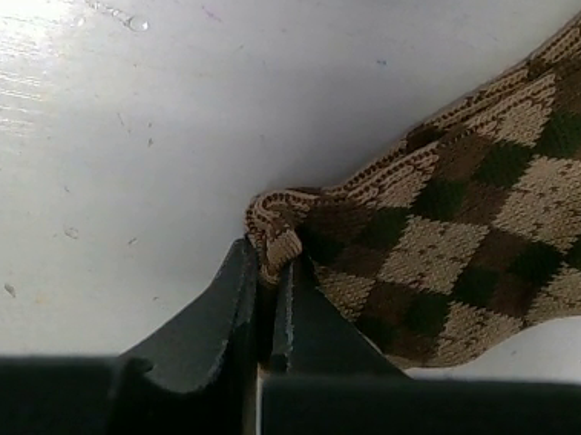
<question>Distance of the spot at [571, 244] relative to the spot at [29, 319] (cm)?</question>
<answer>14.2 centimetres.</answer>
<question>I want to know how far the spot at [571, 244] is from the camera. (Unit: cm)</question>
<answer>15.4 centimetres.</answer>
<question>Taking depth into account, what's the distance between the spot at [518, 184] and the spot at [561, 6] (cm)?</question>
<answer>4.1 centimetres.</answer>
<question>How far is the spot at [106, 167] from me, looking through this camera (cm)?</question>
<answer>13.4 centimetres.</answer>
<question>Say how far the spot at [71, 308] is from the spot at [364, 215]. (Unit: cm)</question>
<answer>8.0 centimetres.</answer>
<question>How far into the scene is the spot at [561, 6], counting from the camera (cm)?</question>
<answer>12.5 centimetres.</answer>
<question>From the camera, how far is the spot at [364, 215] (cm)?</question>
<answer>14.4 centimetres.</answer>
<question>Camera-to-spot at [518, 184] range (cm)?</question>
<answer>14.2 centimetres.</answer>
